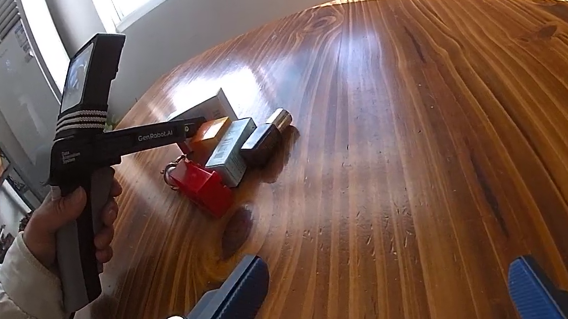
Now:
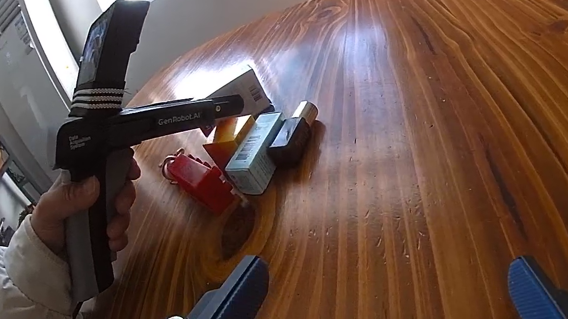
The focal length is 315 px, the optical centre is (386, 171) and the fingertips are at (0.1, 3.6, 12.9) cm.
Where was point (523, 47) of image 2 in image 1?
[511, 53]
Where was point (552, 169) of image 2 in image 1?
[535, 171]
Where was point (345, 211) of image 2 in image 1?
[337, 212]
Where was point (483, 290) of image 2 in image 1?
[466, 284]
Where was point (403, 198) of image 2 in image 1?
[392, 200]
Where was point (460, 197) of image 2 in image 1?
[445, 198]
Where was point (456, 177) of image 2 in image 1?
[441, 180]
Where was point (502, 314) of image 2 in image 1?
[483, 306]
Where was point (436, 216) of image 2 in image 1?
[422, 216]
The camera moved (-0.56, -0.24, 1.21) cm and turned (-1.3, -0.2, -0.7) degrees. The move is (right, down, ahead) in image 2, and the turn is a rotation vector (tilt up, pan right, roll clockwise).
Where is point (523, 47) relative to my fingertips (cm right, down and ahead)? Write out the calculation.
Same point in image 1: (511, 53)
Lens distortion: too large to triangulate
Estimated depth: about 27.7 cm
Right of the camera: about 13.8 cm
Down from the camera: about -12.6 cm
Offset = (right, down, depth) - fingertips = (13.8, -12.6, 27.7) - (0.1, 3.6, 12.9) = (13.7, -16.2, 14.8) cm
Between the fingers? no
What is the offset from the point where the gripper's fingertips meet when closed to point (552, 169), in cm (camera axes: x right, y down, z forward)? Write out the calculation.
Same point in image 1: (535, 171)
Lens distortion: too large to triangulate
Estimated depth: about 16.9 cm
Right of the camera: about 9.9 cm
Down from the camera: about -0.1 cm
Offset = (right, down, depth) - fingertips = (9.9, -0.1, 16.9) - (0.1, 3.6, 12.9) = (9.8, -3.7, 4.0) cm
Between the fingers? no
